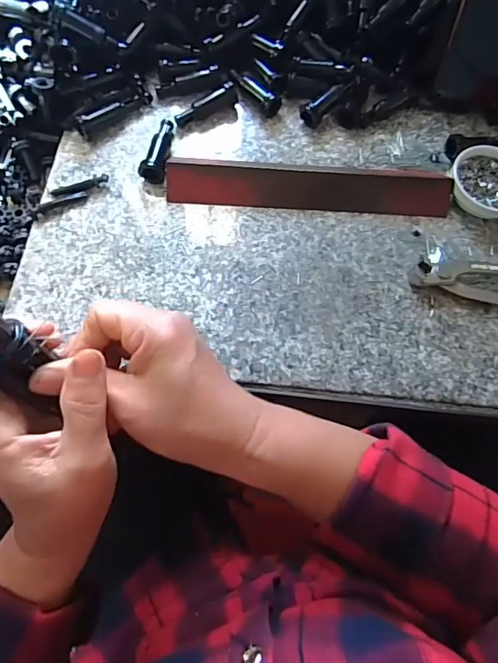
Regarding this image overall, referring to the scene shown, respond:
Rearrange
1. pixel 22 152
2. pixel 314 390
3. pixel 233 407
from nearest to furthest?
pixel 233 407 < pixel 314 390 < pixel 22 152

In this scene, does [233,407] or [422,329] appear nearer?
[233,407]

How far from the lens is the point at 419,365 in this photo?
382 millimetres

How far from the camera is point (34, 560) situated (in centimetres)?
26.7

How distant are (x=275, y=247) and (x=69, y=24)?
272 millimetres

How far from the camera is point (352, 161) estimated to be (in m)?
0.439

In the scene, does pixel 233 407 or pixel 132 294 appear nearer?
pixel 233 407

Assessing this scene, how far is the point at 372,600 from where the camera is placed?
34.9 centimetres

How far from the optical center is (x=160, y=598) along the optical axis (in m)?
0.423

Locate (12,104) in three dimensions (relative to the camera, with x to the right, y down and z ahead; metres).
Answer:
(-0.222, -0.216, 0.417)

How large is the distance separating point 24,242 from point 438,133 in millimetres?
417

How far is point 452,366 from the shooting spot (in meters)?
0.382

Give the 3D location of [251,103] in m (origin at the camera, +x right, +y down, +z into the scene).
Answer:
(0.002, -0.236, 0.447)

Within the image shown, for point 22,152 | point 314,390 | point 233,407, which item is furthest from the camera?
point 22,152

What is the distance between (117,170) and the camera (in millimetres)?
421

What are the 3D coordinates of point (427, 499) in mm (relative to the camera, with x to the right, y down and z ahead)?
(103, 94, 279)

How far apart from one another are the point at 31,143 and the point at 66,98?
0.055 m

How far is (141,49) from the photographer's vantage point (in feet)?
1.423

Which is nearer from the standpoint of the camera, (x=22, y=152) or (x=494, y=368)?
(x=494, y=368)

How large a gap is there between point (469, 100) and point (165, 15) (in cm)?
32.8

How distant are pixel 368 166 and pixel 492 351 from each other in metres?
0.205

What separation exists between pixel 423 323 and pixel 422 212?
114 mm

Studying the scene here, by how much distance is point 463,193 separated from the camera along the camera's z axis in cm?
40.4
